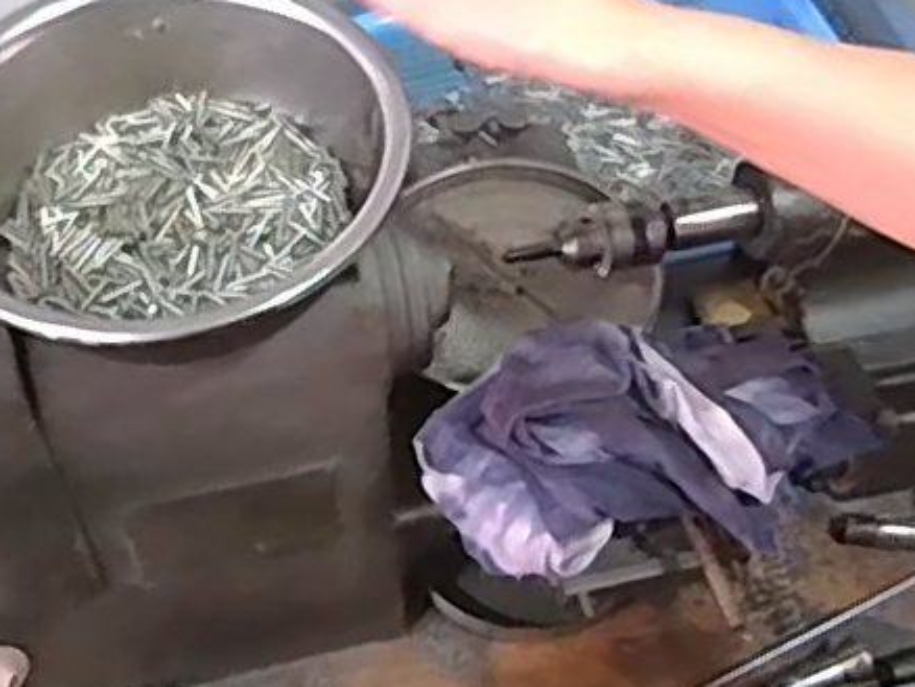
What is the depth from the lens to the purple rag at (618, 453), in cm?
49.1
